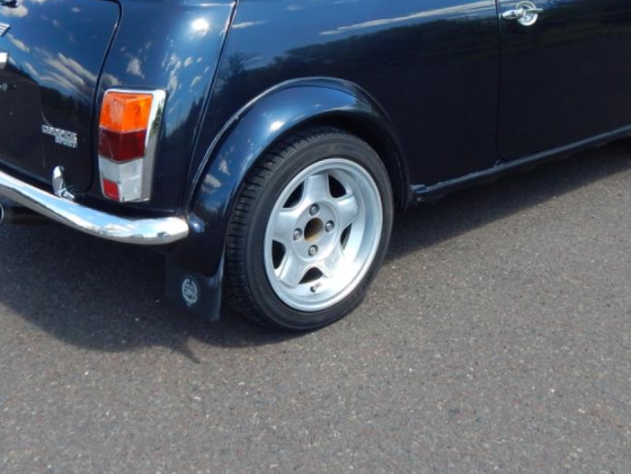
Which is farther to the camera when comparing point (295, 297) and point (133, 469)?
point (295, 297)

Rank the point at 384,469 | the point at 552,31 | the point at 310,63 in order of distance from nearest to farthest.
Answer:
1. the point at 384,469
2. the point at 310,63
3. the point at 552,31

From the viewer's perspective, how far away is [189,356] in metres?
3.10

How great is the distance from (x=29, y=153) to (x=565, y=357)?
6.37ft

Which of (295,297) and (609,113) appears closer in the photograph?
(295,297)

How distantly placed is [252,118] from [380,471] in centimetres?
114

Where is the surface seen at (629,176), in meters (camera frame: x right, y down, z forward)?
(1.65, -0.32, 4.74)

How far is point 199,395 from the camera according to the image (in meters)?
2.89

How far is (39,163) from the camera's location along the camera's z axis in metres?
3.12

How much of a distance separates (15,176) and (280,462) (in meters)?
1.45

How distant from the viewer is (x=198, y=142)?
9.28 feet

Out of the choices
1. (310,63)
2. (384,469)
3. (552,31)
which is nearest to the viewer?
(384,469)

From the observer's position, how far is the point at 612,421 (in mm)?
2699

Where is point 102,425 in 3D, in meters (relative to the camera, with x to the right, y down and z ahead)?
(-0.62, 0.55, 2.74)

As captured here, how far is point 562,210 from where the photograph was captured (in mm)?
4310

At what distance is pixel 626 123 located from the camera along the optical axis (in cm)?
440

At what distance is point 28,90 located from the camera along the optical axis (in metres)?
3.08

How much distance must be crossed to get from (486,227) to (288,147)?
1.46m

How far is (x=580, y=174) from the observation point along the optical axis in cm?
479

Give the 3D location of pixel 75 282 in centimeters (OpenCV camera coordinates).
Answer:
(-92, 17, 360)

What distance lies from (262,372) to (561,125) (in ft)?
6.09

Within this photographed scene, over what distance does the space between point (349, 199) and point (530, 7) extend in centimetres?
115

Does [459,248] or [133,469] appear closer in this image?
[133,469]
